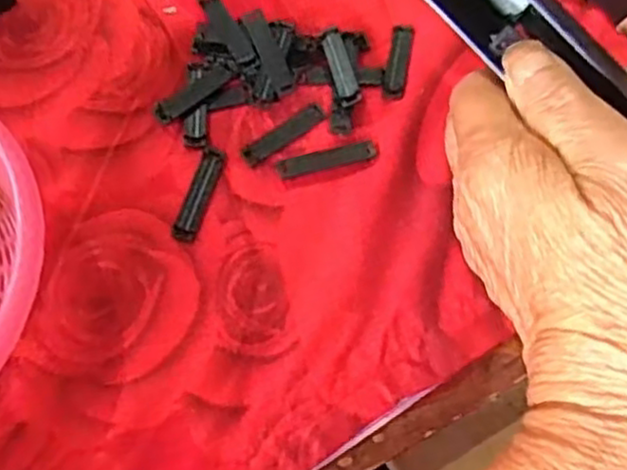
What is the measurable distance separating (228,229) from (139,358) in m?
0.068

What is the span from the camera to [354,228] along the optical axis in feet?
1.095

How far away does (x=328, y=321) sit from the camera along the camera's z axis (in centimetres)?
31.7

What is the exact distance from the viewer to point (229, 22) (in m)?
0.362

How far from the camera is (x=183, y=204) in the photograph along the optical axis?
0.335 m

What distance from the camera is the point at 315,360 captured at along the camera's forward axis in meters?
0.309

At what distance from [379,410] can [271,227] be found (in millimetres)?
95

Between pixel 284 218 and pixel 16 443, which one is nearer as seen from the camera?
pixel 16 443

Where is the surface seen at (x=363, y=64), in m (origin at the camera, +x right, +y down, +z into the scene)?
(0.025, -0.085, 0.368)

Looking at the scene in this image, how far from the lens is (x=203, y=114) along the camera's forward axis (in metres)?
0.352

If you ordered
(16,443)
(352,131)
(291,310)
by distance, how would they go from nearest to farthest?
(16,443)
(291,310)
(352,131)

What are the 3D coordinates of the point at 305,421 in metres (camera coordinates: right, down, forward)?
(-0.003, 0.075, 0.298)

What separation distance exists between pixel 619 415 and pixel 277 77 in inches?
9.18

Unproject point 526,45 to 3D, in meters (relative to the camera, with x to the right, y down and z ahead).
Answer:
(0.067, -0.059, 0.227)

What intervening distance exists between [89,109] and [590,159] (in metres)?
0.241

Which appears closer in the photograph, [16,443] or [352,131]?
[16,443]

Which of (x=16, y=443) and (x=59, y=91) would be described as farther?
(x=59, y=91)

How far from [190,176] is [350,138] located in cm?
7.7

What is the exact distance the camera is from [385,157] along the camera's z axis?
34.4 centimetres

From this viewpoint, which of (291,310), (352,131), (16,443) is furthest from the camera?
(352,131)

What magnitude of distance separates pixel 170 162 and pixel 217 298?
70 mm

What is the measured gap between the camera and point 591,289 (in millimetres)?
182

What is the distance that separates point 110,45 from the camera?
0.363m
